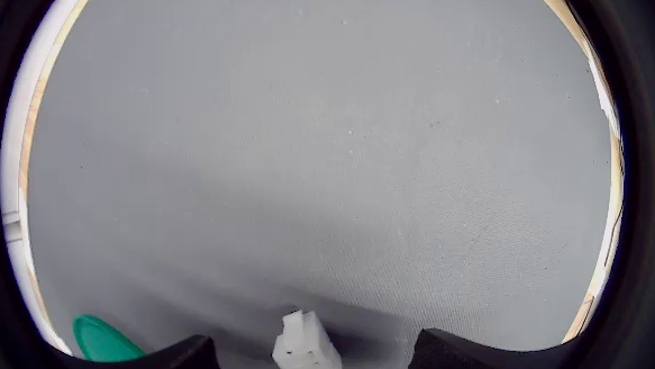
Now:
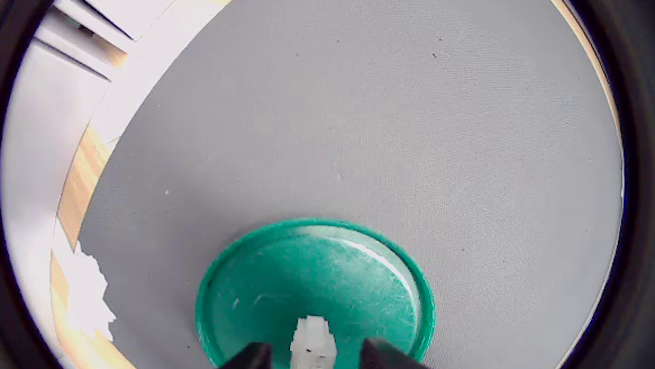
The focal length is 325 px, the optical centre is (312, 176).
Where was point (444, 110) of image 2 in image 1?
[95, 224]
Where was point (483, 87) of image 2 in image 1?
[116, 175]
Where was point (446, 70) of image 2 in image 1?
[89, 180]
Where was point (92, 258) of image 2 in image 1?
[61, 339]
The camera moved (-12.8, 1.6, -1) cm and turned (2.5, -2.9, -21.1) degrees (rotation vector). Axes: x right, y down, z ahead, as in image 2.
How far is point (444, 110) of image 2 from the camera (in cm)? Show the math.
Match in image 1: (95, 224)
Lens distortion: too large to triangulate
Estimated depth ~ 10.3 cm
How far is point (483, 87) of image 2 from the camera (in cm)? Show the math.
Match in image 1: (116, 175)
Lens distortion: too large to triangulate
Estimated depth ~ 10.2 cm
